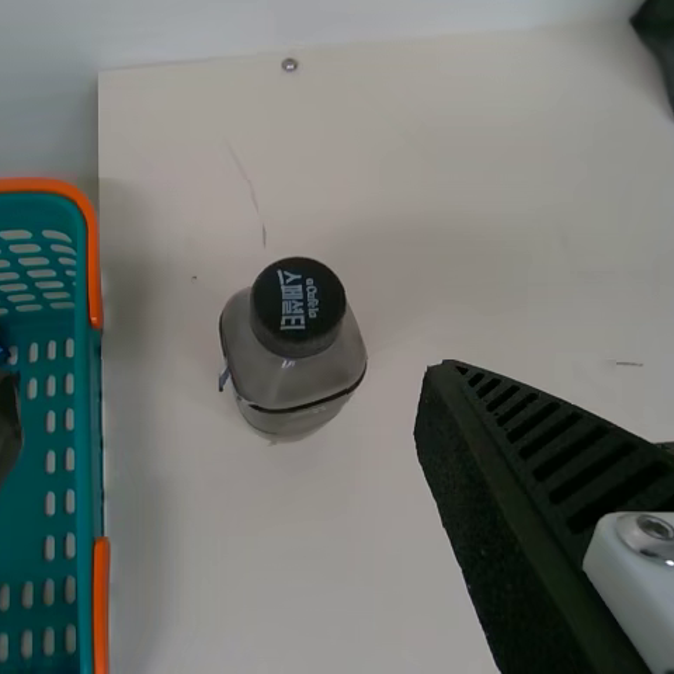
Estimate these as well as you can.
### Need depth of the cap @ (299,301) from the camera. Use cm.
roughly 21.5 cm

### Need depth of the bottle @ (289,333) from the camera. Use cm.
roughly 21.2 cm

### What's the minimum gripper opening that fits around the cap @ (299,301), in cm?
roughly 3.7 cm

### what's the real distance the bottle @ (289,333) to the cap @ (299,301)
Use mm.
roughly 14 mm

